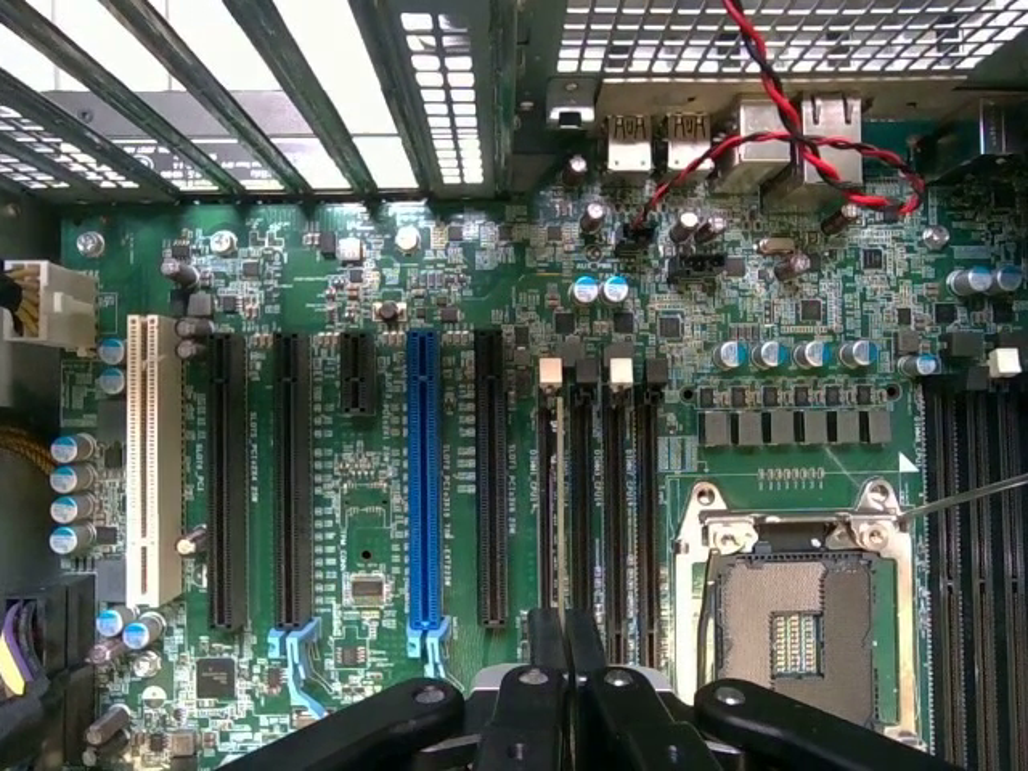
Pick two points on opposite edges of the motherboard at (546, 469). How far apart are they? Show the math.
Physical size ≈ 26.9 cm
Endpoints: (61, 484), (925, 458)
Size in pixels = √((925 − 61)² + (484 − 458)²) = 864 px
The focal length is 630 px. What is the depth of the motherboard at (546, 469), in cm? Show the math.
Distance = focal length × physical size ÷ size in pixels = 630 × 26.9 ÷ 864 = 19.6 cm
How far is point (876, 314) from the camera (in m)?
0.202
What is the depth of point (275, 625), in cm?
19.4
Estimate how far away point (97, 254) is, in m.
0.198
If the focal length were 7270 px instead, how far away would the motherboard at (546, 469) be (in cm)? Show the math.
Distance = focal length × physical size ÷ size in pixels = 7270 × 26.9 ÷ 864 = 226.3 cm
